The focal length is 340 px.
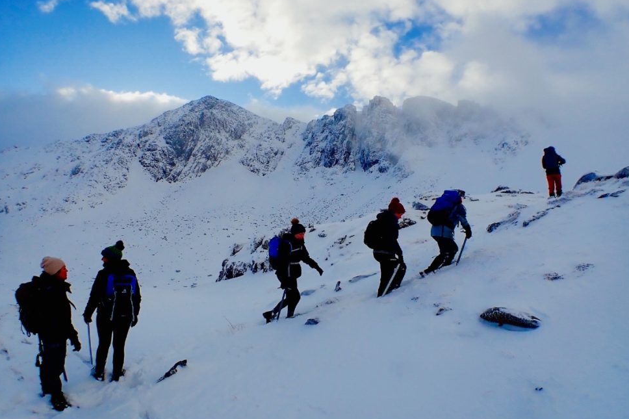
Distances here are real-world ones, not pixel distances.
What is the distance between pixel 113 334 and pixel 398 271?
19.0 ft

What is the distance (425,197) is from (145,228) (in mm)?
31856

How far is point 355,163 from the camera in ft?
160

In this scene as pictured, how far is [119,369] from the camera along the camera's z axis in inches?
238

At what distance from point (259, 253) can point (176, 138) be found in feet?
150

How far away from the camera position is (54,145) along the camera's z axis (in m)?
61.9

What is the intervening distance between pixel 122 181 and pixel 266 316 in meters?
49.3

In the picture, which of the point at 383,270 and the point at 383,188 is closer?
the point at 383,270

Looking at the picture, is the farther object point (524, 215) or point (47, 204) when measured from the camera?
point (47, 204)

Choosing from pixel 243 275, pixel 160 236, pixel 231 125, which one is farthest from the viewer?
pixel 231 125

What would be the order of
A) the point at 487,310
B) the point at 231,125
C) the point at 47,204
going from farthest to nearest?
1. the point at 231,125
2. the point at 47,204
3. the point at 487,310

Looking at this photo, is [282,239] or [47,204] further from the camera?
[47,204]

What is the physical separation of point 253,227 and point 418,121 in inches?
1110

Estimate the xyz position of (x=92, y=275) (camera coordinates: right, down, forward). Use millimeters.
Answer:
(-17188, 5127, 25890)

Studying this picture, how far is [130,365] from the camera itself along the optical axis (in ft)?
22.0

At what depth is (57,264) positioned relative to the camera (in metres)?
5.22

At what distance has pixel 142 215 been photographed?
4255 cm

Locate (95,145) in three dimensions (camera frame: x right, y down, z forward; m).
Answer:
(-39.40, -11.61, 60.06)

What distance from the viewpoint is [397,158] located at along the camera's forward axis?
4399 cm

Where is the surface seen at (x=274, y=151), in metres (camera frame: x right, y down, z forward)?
(-6.85, -9.94, 57.64)

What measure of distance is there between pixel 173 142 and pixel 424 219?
5060 cm

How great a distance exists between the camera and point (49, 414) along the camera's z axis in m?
4.90

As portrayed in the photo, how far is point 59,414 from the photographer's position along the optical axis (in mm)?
4897
